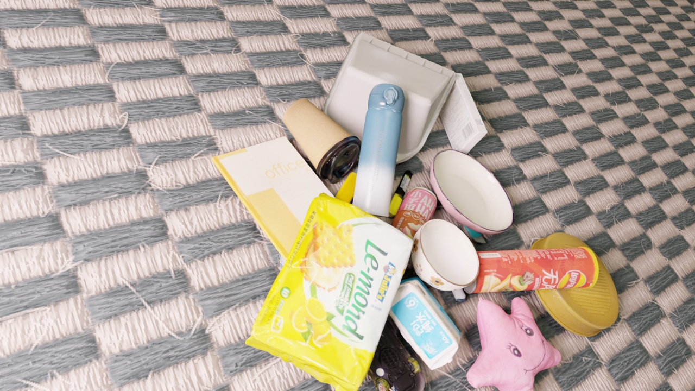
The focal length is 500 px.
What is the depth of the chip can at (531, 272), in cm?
82.9
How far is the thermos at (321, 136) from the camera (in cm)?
85.5
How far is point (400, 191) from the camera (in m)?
0.902
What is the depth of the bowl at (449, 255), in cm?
77.4
